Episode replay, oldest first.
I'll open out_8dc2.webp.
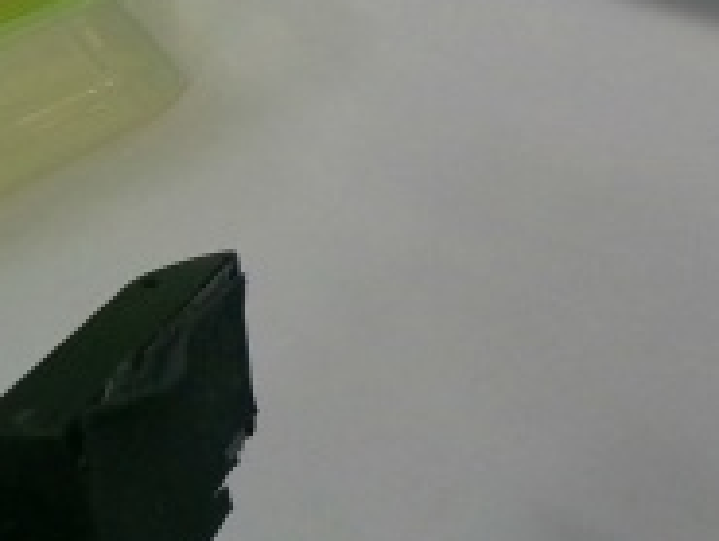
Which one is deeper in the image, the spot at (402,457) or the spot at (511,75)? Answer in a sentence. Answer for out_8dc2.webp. Of the spot at (511,75) and the spot at (402,457), the one with the larger depth is the spot at (511,75).
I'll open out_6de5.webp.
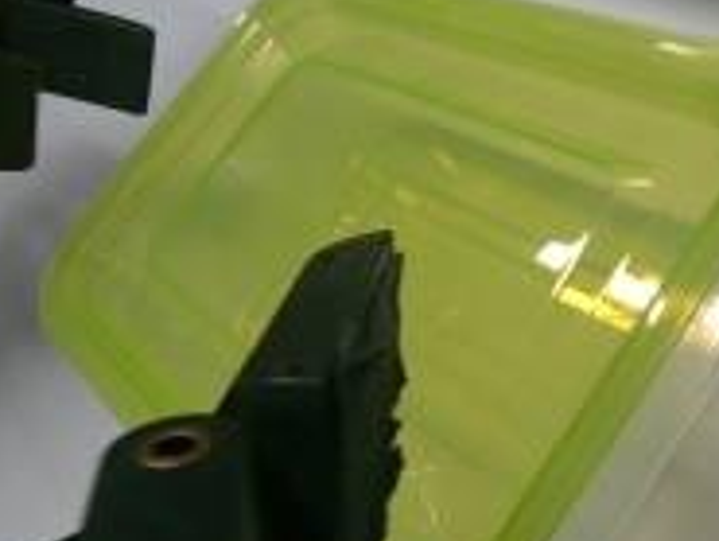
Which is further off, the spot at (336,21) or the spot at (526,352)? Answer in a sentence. Between the spot at (526,352) and the spot at (336,21), the one that lies farther from the camera is the spot at (336,21).
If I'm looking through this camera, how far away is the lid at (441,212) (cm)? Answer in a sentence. In camera coordinates, the lid at (441,212) has a depth of 20.5 centimeters.
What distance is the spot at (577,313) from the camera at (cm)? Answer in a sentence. The camera's distance to the spot at (577,313) comes out to 17.4 centimeters.
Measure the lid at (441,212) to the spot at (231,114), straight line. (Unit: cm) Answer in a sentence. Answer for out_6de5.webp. The 3D distance between the lid at (441,212) and the spot at (231,114) comes to 5.8 centimeters.
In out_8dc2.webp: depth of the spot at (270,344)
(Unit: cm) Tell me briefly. The camera depth at the spot at (270,344) is 18.6 centimeters.
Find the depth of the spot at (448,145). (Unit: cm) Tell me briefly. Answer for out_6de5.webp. The spot at (448,145) is at a depth of 20.5 centimeters.
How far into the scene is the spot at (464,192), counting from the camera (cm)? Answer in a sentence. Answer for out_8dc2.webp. The camera sees the spot at (464,192) at a depth of 20.2 centimeters.
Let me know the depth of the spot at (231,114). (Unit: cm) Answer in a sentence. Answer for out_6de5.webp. Measured from the camera, the spot at (231,114) is 21.9 centimeters away.
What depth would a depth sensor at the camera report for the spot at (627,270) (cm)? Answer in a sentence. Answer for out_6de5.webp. The photo places the spot at (627,270) at a depth of 17.0 centimeters.
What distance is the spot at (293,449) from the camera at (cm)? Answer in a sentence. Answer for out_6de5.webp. From where the picture was taken, the spot at (293,449) is about 7.0 centimeters away.
